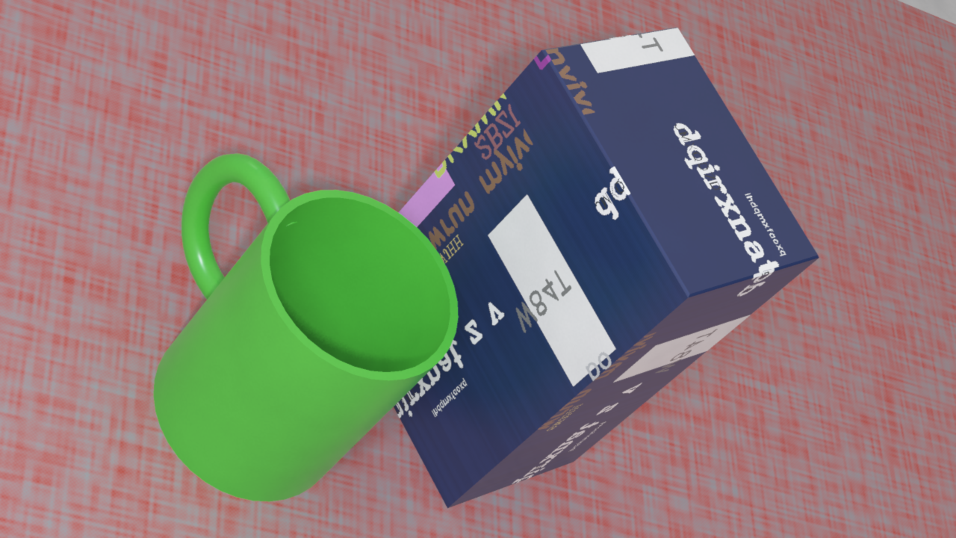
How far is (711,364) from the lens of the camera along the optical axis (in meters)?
0.838

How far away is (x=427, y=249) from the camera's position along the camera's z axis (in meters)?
0.661

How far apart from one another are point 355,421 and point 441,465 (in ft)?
0.278

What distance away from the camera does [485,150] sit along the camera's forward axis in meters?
0.670

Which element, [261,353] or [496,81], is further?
[496,81]

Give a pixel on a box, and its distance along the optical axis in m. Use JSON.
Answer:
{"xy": [588, 256], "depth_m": 0.643}

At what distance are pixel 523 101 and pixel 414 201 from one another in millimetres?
72

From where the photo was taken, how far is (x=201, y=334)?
2.151ft

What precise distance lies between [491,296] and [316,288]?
6.4 cm

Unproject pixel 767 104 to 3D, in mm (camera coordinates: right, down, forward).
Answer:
(142, -81, 956)

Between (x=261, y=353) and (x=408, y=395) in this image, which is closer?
(x=261, y=353)

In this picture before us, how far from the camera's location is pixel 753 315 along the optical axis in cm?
86.9

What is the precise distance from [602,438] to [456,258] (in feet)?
0.424

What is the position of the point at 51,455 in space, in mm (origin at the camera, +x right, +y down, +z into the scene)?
(-143, 62, 652)

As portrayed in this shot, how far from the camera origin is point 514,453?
0.695m

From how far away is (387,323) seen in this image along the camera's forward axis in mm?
686

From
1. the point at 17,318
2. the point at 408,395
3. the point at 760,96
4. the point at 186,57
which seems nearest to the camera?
the point at 17,318

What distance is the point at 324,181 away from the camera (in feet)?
2.557
